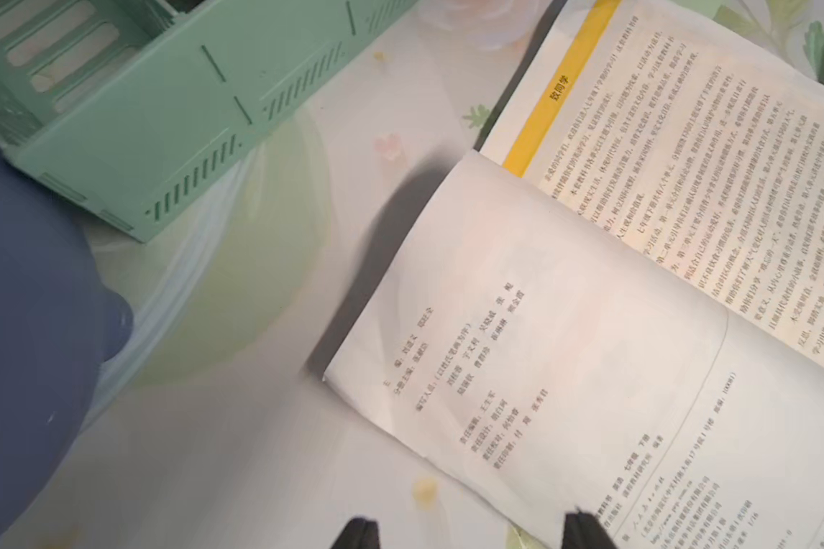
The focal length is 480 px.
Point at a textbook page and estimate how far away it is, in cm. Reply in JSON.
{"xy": [569, 381], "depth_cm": 23.2}
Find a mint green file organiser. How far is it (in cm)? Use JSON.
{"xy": [124, 97], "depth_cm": 18.9}
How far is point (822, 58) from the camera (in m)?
0.317
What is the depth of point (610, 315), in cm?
23.6
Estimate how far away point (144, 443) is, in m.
0.231
